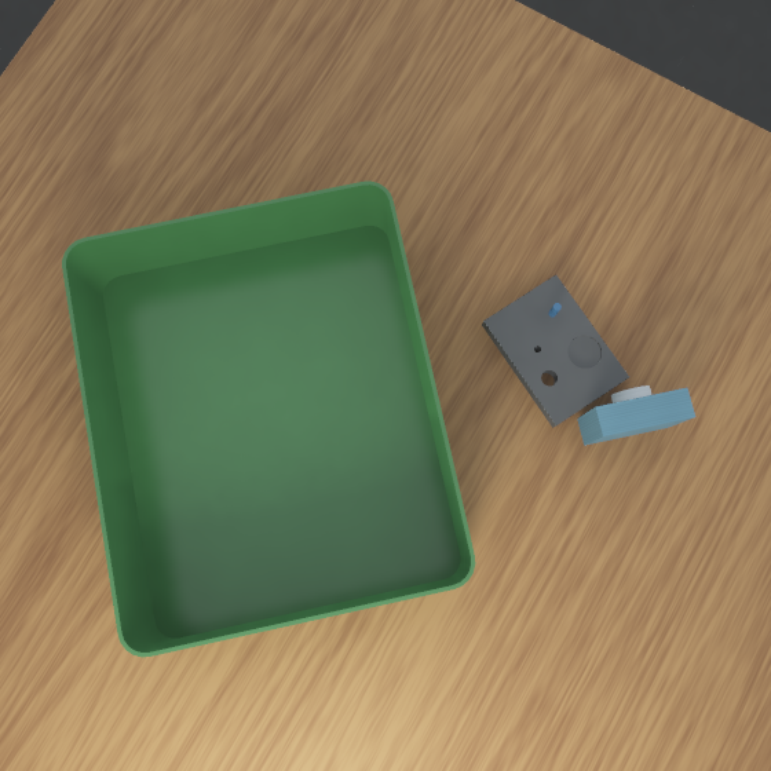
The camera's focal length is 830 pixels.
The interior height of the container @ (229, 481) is 3.8 inches.
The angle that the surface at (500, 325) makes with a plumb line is 90 degrees.
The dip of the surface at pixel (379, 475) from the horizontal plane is 0 degrees.
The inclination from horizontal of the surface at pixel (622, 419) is 0 degrees.
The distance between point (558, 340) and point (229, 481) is 13.2 inches.
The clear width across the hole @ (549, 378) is 0.6 inches.
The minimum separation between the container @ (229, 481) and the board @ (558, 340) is 2.6 inches.
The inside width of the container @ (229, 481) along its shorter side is 11.1 inches.
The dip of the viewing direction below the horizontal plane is 80 degrees.
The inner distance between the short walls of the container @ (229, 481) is 13.7 inches.
